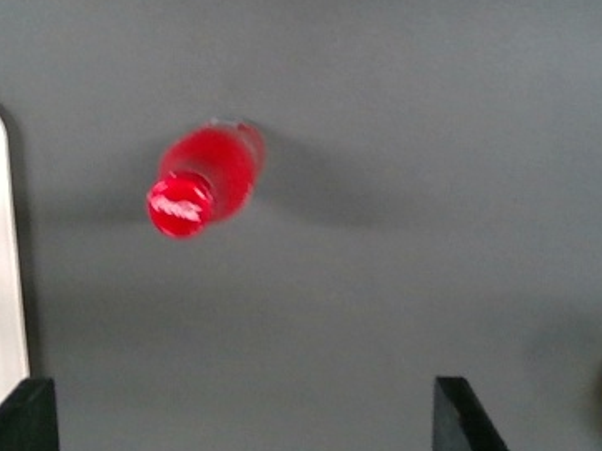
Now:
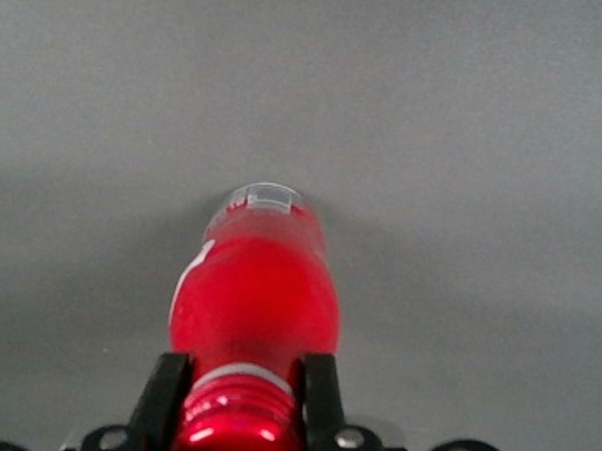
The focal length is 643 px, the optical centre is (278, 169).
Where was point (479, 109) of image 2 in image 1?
[375, 59]
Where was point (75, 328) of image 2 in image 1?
[117, 213]
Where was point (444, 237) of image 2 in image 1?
[356, 145]
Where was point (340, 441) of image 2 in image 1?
on the gripper
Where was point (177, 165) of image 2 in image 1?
[179, 103]
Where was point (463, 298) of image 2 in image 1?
[371, 186]
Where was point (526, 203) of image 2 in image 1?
[410, 121]
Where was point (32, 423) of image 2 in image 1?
[91, 277]
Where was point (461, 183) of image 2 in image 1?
[365, 109]
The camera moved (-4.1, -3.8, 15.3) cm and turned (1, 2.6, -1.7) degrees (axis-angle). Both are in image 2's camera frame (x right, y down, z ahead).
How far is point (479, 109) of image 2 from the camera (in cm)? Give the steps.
In image 1: (375, 59)
Lens distortion: small
Without the rotation = (375, 59) rotated by (-1, -2.6, 1.7) degrees = (348, 74)
Parallax in x = 348 - 479 = -131 px
Pixels from centre = 348 - 278 = 70 px
Depth = (focal length × move right - pixels from centre × move ahead) / parallax = (643 × (-4.1) - 70 × 15.3) / (-131) = (-2636.3 - 1071) / (-131) = -3707.3 / (-131) = 28.3 cm
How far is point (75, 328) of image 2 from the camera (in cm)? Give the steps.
In image 1: (117, 213)
Lens distortion: small
Without the rotation = (117, 213) rotated by (-1, -2.6, 1.7) degrees = (84, 220)
Parallax in y = 220 - 328 = -108 px
Pixels from centre = 220 - 169 = 51 px
Depth = (focal length × move down - pixels from centre × move ahead) / parallax = (643 × (-3.8) - 51 × 15.3) / (-108) = (-2443.4 - 780.3) / (-108) = -3223.7 / (-108) = 29.8 cm
